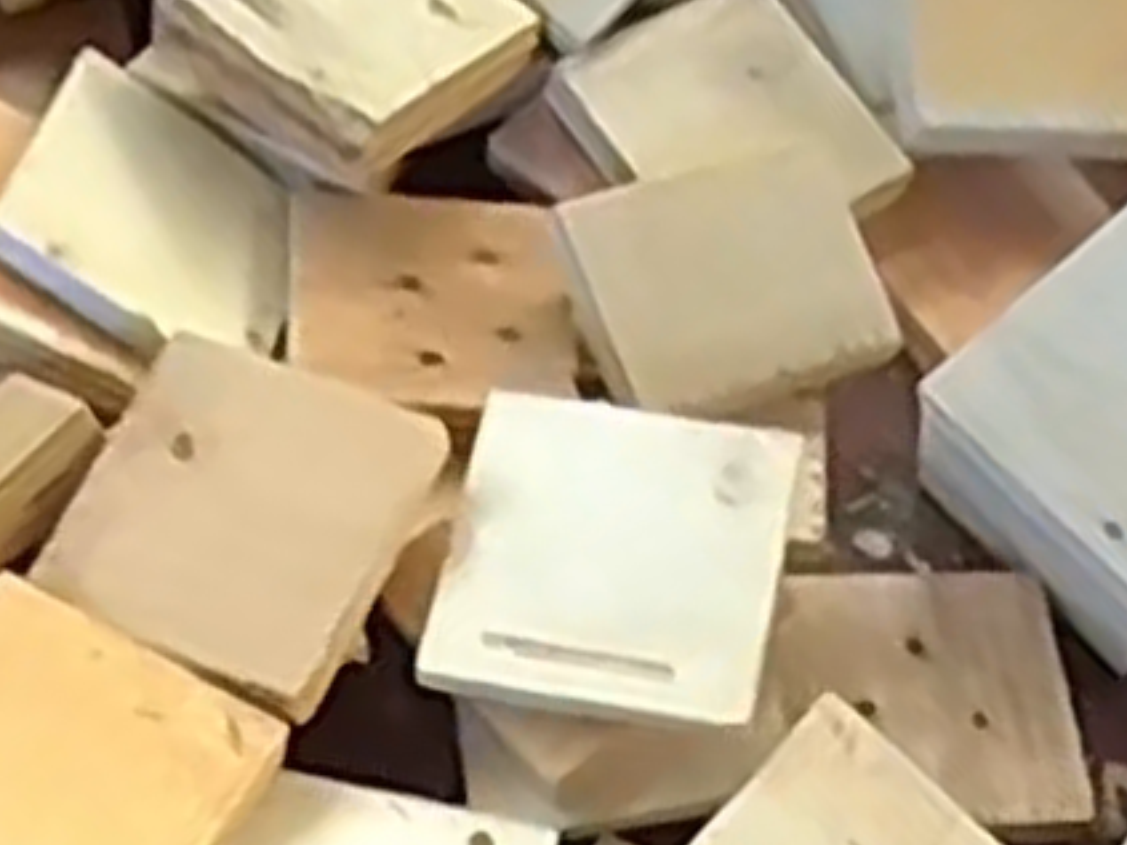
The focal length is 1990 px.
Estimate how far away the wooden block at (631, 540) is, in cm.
54.6
